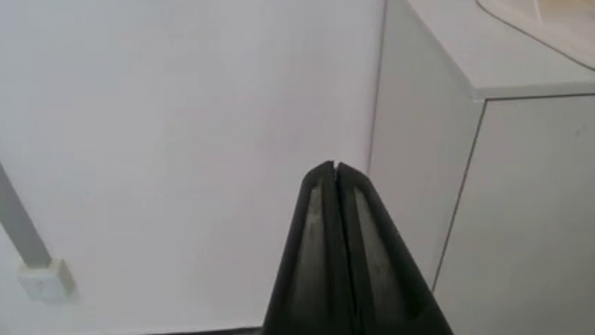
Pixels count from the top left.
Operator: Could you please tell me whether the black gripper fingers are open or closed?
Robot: The gripper fingers are closed.
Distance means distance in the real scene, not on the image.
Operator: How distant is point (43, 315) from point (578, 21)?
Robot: about 783mm
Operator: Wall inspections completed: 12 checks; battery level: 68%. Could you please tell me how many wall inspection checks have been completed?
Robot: 12 checks have been completed.
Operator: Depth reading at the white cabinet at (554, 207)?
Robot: about 346mm
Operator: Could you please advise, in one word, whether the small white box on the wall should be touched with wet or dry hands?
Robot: Dry
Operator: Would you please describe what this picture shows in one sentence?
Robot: A black gripper points toward a plain white wall, with a white cabinet on the right and a grey strip leading down to a small white box on the left.
